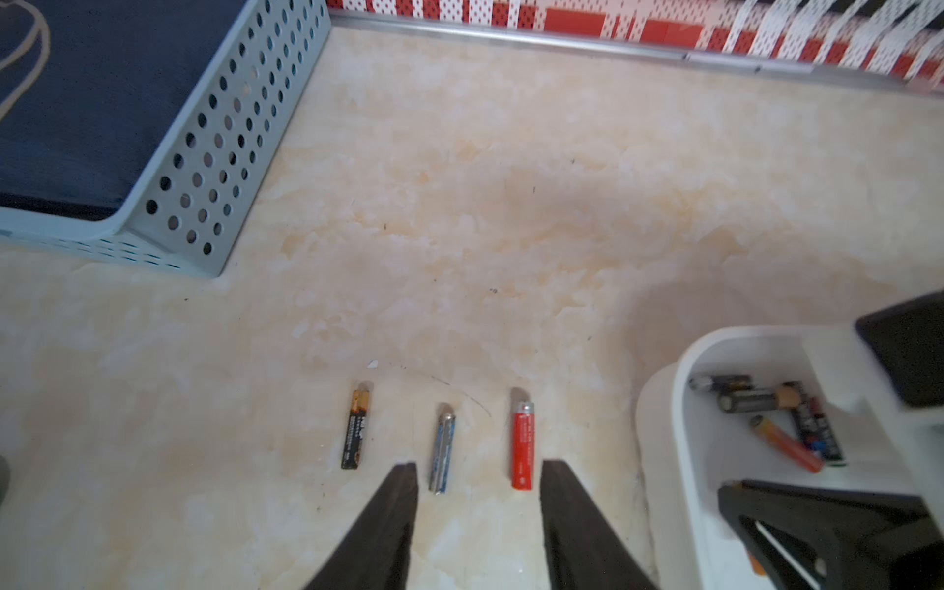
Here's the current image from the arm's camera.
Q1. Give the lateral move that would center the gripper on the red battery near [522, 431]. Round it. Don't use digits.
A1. right by three centimetres

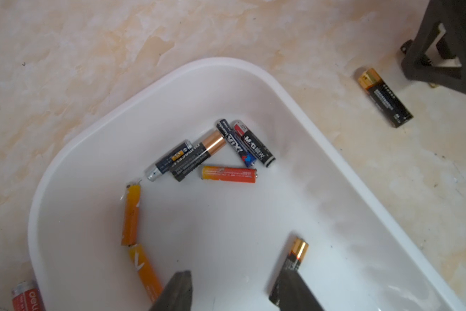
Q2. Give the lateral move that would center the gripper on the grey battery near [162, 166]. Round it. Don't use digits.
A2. left by six centimetres

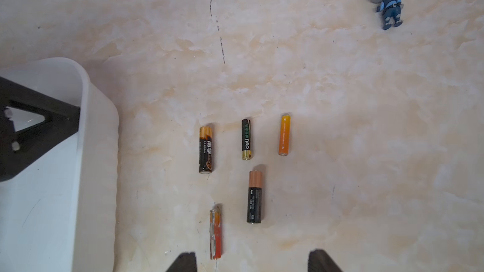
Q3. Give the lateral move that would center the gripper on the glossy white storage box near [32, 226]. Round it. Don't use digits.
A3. left by twenty-five centimetres

